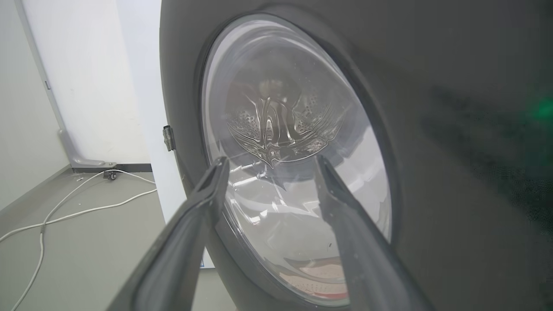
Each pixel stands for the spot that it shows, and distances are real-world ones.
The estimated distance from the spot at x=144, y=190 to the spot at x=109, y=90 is 46.3 centimetres.
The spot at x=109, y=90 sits 90.4 centimetres from the camera.
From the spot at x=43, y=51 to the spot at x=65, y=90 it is 16.8 centimetres.
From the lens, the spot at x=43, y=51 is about 81.9 centimetres away.
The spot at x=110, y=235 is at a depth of 74.0 centimetres.
